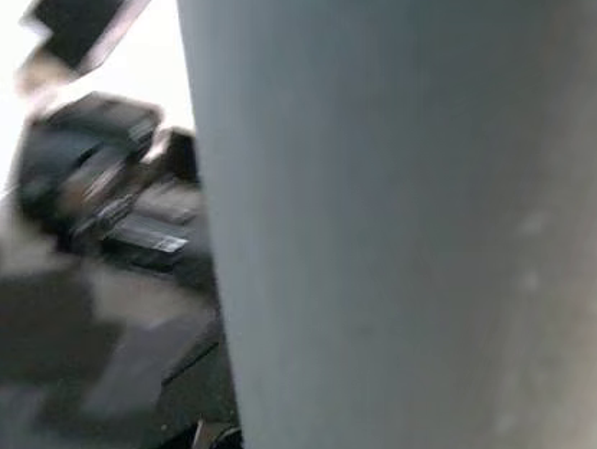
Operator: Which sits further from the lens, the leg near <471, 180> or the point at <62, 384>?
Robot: the point at <62, 384>
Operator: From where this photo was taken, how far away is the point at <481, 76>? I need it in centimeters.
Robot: approx. 3.6 centimeters
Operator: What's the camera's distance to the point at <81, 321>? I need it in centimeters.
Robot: approx. 26.4 centimeters
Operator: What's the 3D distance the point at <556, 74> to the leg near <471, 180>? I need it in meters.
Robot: approx. 0.009 meters
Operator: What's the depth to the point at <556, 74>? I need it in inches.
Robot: approx. 1.4 inches
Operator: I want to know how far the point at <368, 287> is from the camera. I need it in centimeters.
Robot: approx. 4.6 centimeters
